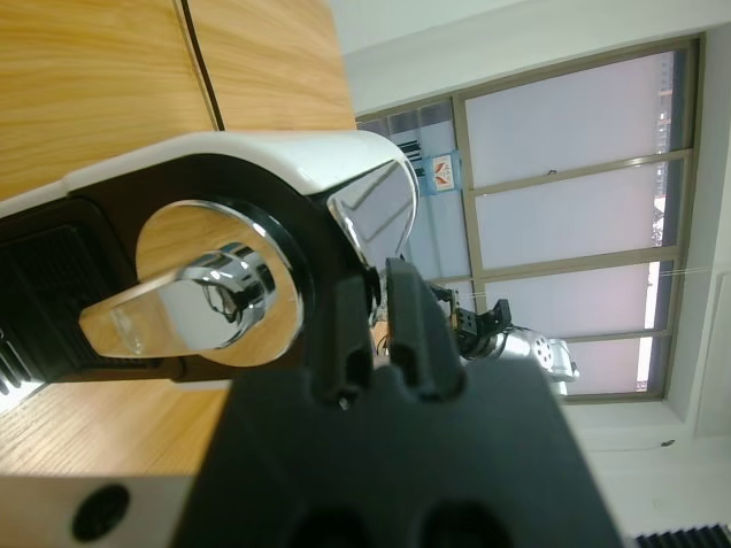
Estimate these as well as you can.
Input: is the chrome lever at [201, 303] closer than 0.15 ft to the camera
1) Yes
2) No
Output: 2)
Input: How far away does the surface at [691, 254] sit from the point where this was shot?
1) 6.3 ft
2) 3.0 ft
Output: 1)
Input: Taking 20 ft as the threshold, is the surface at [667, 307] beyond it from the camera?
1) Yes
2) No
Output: 2)
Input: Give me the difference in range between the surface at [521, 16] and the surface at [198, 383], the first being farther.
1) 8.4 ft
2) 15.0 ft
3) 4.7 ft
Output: 3)
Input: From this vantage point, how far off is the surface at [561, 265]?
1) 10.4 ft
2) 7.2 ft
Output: 2)
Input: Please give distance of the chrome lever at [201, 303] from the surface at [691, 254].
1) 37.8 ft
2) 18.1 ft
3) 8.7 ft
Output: 3)
